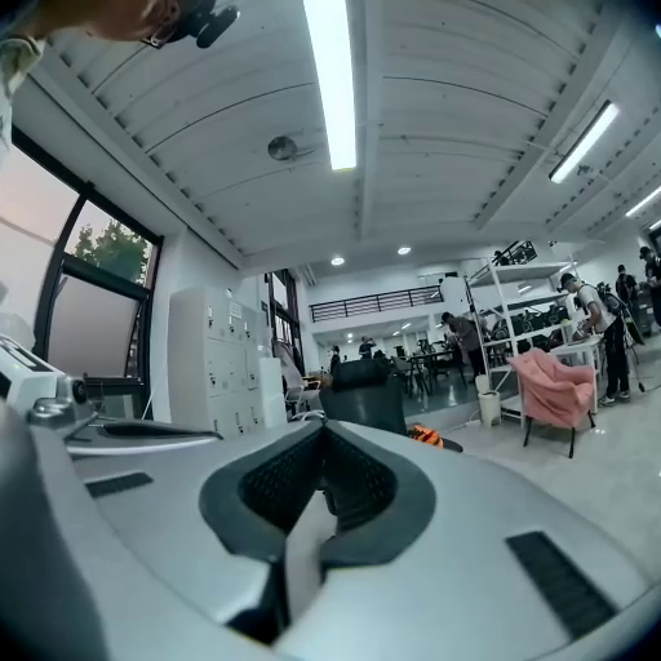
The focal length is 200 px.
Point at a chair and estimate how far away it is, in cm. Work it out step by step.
Pixel: (363, 394)
Edges: (320, 398), (402, 398)
Apparent size = 402 − 320 = 82 px
True size ≈ 51.2 cm
Depth = focal length × true size / apparent size = 200 × 51.2 / 82 = 124.9 cm
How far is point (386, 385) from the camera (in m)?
1.193
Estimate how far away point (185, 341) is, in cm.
134.2
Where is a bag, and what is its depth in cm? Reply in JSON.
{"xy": [430, 438], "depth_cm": 69.1}
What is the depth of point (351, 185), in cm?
181.8
